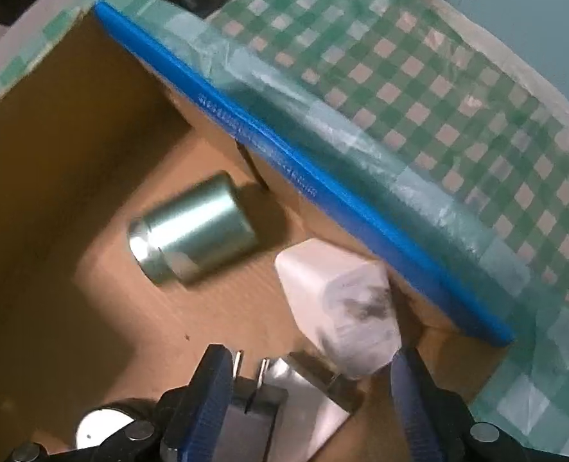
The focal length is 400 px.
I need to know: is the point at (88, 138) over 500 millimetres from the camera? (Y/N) N
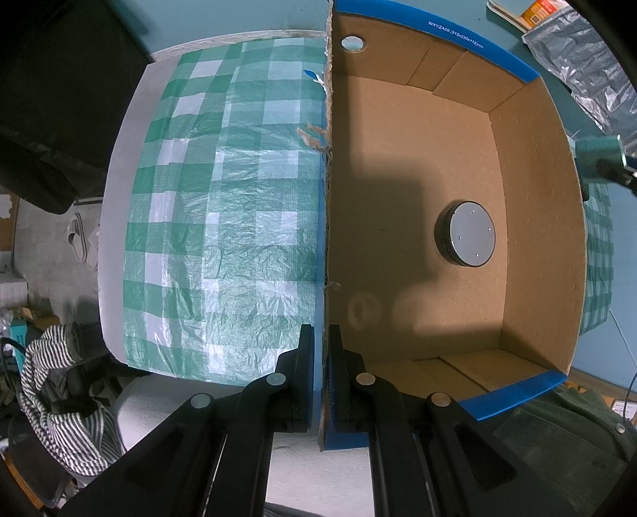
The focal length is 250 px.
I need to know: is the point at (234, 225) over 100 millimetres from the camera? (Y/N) Y
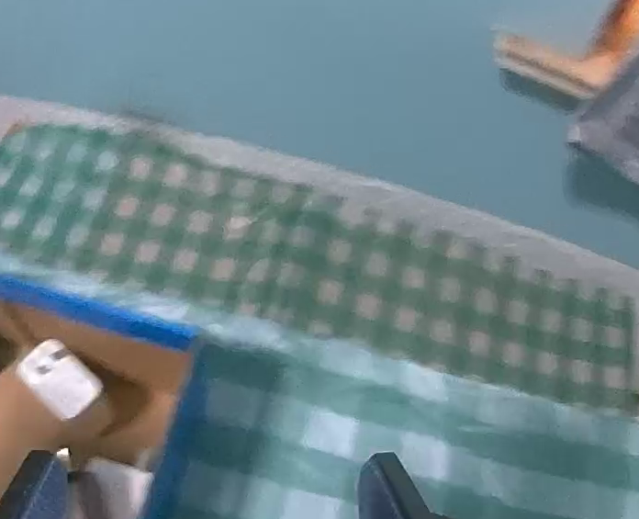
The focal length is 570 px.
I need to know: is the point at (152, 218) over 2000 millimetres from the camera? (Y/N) N
